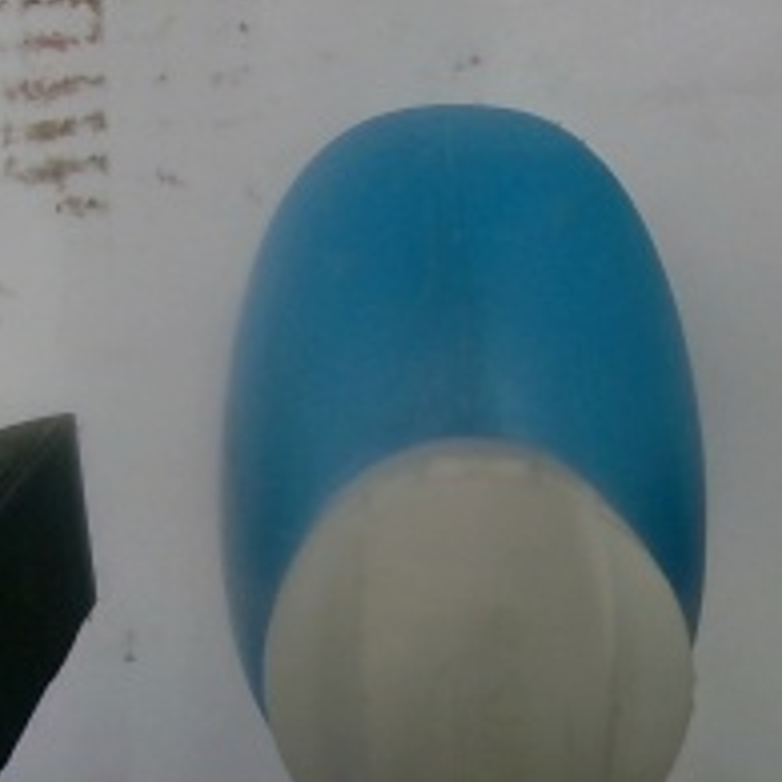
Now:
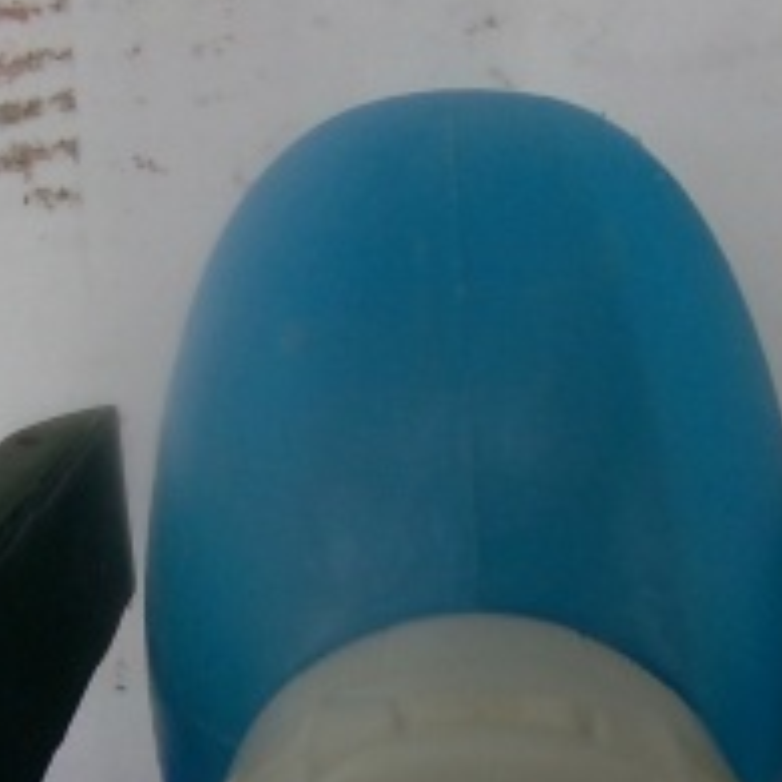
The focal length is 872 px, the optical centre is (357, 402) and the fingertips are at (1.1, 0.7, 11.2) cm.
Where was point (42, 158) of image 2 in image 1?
[74, 171]
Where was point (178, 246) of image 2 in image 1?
[195, 252]
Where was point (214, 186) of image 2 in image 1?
[230, 199]
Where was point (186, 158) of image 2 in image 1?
[204, 174]
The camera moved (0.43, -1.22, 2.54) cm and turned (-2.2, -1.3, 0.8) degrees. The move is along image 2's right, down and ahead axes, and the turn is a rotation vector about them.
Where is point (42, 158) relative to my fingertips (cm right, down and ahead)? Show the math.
Same point in image 1: (74, 171)
Lens distortion: small
With the camera's turn undone = (74, 171) rotated by (2.2, 1.3, -0.8) degrees = (89, 140)
Disparity in x = 89 - 42 = 47 px
Pixels from centre = 89 - 357 = -268 px
Depth = (focal length * move right - pixels from centre * move ahead) / disparity = (872 * 0.43 - (-268) * 2.54) / 47 = (374.96 - (-680.72)) / 47 = 1055.68 / 47 = 22.5 cm
Right of the camera = (x - centre x) * depth / focal length = (42 - 357) * 22.5 / 872 = -8.1 cm
Down from the camera = (y - centre y) * depth / focal length = (158 - 402) * 22.5 / 872 = -6.3 cm
Offset = (right, down, depth) - fingertips = (-8.1, -6.3, 22.5) - (1.1, 0.7, 11.2) = (-9.2, -7.0, 11.3) cm
Would the fingertips close on that exact spot? no
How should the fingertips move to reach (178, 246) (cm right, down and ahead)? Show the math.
Same point in image 1: (195, 252)
Lens distortion: small
With the camera's turn undone = (195, 252) rotated by (2.2, 1.3, -0.8) degrees = (212, 220)
Disparity in x = 212 - 178 = 34 px
Pixels from centre = 212 - 357 = -145 px
Depth = (focal length * move right - pixels from centre * move ahead) / disparity = (872 * 0.43 - (-145) * 2.54) / 34 = (374.96 - (-368.3)) / 34 = 743.26 / 34 = 21.9 cm
Right of the camera = (x - centre x) * depth / focal length = (178 - 357) * 21.9 / 872 = -4.5 cm
Down from the camera = (y - centre y) * depth / focal length = (246 - 402) * 21.9 / 872 = -3.9 cm
Offset = (right, down, depth) - fingertips = (-4.5, -3.9, 21.9) - (1.1, 0.7, 11.2) = (-5.6, -4.6, 10.7) cm
Would the fingertips close on that exact spot? no
